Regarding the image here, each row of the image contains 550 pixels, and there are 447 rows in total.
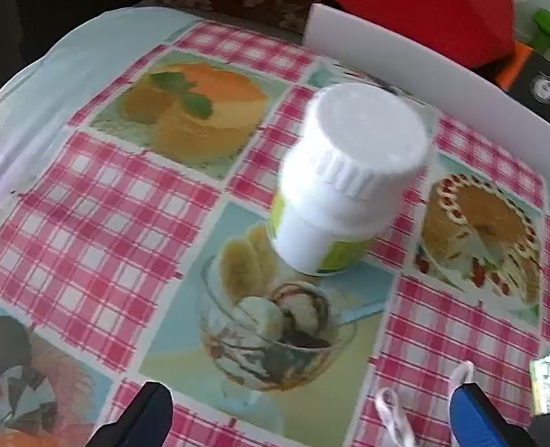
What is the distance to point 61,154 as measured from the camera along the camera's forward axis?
0.225 metres

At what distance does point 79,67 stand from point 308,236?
0.267m

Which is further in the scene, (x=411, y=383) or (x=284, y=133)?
(x=284, y=133)

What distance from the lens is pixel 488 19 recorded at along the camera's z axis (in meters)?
0.280

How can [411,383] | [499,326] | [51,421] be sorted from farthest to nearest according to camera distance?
[499,326]
[411,383]
[51,421]

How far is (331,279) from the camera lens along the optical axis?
0.210 metres

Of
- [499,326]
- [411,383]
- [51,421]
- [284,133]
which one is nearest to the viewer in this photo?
[51,421]

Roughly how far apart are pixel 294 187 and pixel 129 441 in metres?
0.116

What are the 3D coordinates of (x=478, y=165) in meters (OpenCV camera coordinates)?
(0.171, -0.056, 0.276)

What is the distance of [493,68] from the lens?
31.4 centimetres

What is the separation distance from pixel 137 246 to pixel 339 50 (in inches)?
11.43

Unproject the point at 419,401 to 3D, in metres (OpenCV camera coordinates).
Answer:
(0.081, 0.098, 0.175)

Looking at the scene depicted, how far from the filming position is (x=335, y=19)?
1.095ft

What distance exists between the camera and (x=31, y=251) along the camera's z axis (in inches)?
7.31

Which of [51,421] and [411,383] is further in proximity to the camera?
[411,383]

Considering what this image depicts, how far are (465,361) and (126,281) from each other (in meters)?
0.207

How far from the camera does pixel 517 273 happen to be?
0.754 feet

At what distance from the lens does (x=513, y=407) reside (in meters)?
0.175

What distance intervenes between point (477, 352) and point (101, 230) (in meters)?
0.245

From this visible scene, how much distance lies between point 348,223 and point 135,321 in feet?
0.394

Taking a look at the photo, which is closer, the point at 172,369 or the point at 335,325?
the point at 172,369

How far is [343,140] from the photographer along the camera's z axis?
12.7 cm

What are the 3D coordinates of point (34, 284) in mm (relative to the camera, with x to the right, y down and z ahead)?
(-140, 28, 177)
